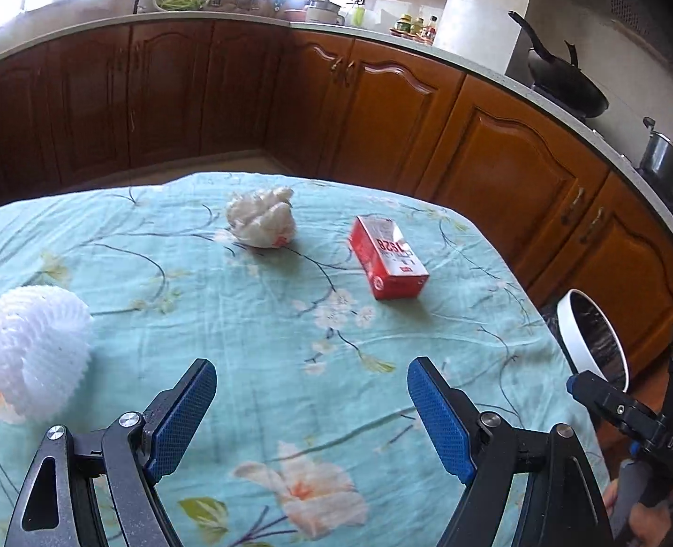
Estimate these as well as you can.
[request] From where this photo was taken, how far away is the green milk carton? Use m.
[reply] not in view
[request] In this picture, how far from the camera is the point at (401, 460)? Use m.
[reply] 0.153
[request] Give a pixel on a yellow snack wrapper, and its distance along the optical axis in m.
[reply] yellow snack wrapper not found
[request] Give me the range from the camera to the table at pixel (276, 351). Use m.
[reply] 0.185
[request] I need to know if the point at (492, 182) is closer than 0.5 m to the camera.
[reply] no
